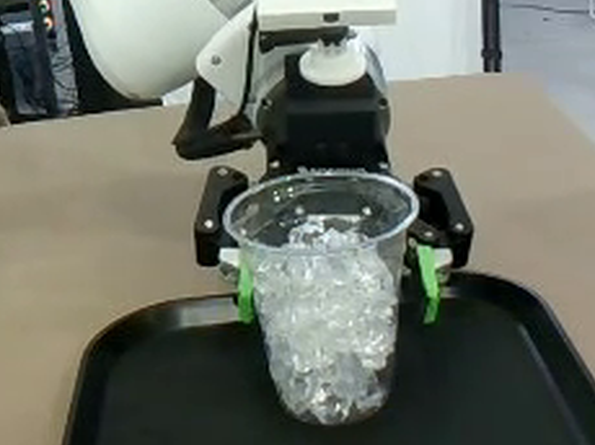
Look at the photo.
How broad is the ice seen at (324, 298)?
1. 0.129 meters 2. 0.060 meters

2. 0.060 meters

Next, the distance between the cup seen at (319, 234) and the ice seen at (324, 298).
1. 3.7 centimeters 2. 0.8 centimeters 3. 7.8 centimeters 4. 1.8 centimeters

1. 3.7 centimeters

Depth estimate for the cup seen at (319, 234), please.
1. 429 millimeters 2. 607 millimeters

1. 429 millimeters

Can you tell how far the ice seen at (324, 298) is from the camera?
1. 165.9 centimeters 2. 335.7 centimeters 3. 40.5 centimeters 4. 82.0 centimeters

3. 40.5 centimeters

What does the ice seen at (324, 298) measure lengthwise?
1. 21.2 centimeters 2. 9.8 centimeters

2. 9.8 centimeters

